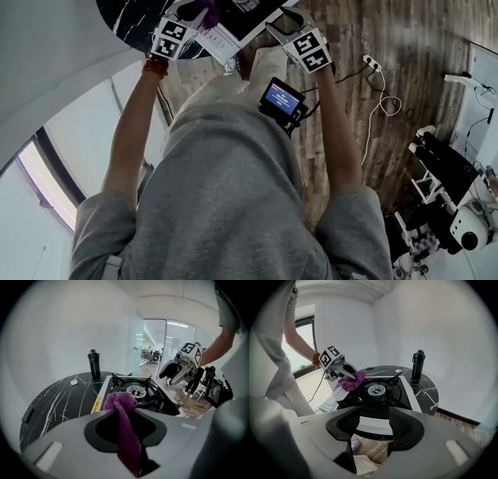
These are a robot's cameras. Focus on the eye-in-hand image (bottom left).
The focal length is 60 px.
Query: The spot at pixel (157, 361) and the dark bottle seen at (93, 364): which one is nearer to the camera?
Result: The dark bottle seen at (93, 364)
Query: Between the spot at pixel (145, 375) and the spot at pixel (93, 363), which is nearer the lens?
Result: The spot at pixel (93, 363)
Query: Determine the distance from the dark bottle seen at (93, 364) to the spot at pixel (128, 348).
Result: ~1.48 m
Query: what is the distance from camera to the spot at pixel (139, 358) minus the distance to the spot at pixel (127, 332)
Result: ~1.14 m
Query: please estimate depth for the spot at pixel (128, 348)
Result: ~1.60 m
